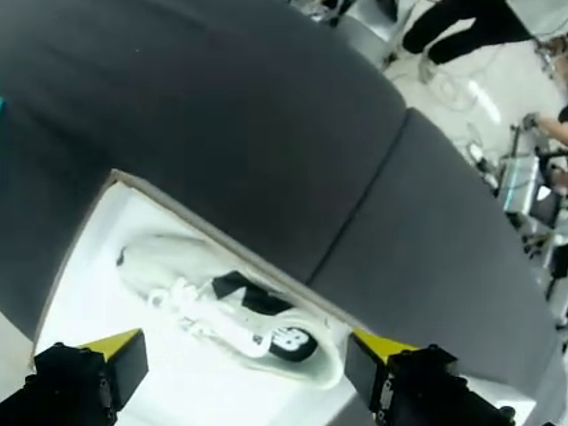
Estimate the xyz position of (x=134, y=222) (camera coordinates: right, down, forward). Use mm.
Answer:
(-192, 10, 326)

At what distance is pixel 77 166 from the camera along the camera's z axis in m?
0.309

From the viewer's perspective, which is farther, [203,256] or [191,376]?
[191,376]

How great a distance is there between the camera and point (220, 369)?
13.65 inches

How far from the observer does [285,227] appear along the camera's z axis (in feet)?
1.232

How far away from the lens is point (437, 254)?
0.436 metres

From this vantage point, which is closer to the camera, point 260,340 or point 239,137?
point 260,340

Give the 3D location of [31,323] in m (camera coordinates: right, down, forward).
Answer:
(-0.401, 0.174, 0.285)

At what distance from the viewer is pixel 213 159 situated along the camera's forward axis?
1.158 feet

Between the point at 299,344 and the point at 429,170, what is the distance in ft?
1.132

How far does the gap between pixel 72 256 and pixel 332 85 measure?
41.1 cm

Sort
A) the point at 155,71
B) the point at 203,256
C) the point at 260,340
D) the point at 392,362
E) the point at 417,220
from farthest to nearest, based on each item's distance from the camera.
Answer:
the point at 417,220
the point at 155,71
the point at 203,256
the point at 260,340
the point at 392,362

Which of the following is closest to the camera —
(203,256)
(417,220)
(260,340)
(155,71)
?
(260,340)

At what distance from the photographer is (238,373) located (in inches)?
13.87

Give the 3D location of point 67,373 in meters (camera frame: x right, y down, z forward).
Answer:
(-0.064, 0.048, 0.054)

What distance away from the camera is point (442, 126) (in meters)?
1.344

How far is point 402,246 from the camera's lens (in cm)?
41.8

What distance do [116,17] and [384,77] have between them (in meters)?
0.452

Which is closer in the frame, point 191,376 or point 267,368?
point 267,368

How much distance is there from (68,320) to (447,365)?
0.435m

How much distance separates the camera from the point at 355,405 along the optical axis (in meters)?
0.409

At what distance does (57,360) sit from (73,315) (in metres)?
0.338

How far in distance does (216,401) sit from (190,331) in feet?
0.592
